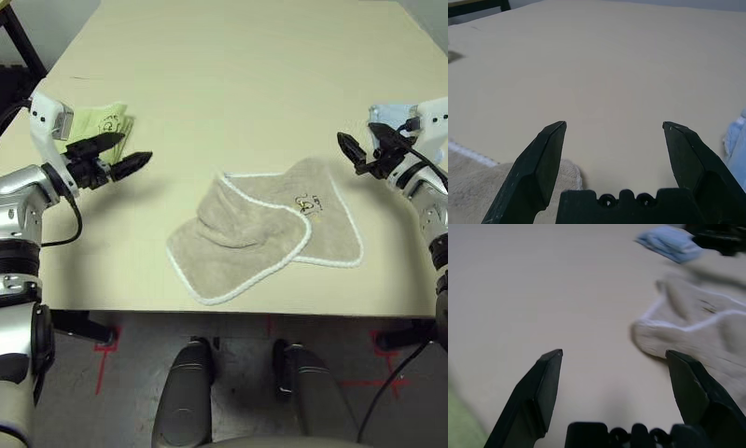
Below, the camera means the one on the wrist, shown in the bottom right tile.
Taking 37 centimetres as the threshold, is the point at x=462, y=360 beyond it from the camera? No.
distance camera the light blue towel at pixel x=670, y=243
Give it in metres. 0.483 metres.
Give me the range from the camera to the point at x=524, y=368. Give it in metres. 0.222 metres.
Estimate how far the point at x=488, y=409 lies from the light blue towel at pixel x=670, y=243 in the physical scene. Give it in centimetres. 53.3 centimetres.
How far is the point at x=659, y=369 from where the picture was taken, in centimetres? 24.0 centimetres.
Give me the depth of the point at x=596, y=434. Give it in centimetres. 5.9 centimetres.
